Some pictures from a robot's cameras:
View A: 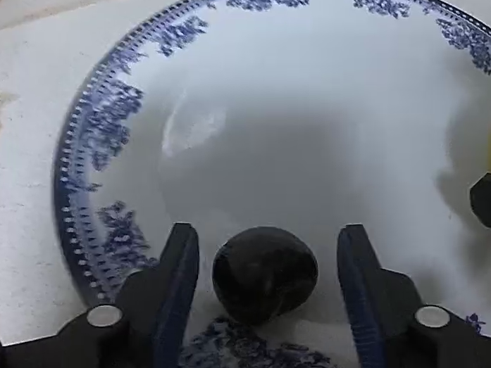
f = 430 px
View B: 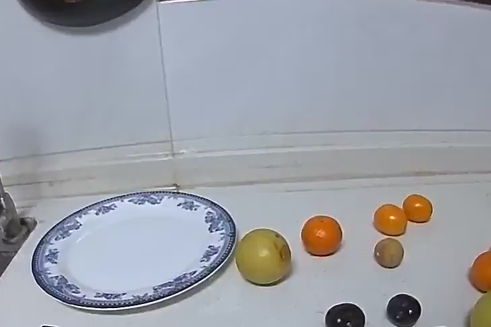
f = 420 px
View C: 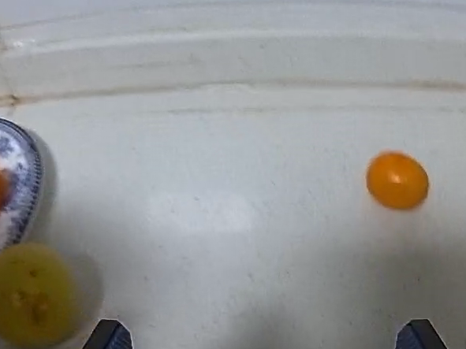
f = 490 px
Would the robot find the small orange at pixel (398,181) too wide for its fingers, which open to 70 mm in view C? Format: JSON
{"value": false}
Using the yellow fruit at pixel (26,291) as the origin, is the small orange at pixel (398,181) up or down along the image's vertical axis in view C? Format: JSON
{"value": "up"}
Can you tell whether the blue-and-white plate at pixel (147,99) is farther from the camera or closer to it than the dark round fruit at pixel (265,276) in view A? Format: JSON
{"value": "farther"}
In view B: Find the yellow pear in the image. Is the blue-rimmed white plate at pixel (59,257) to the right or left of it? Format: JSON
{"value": "left"}
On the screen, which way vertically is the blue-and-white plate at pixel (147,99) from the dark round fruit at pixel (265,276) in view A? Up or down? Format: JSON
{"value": "up"}
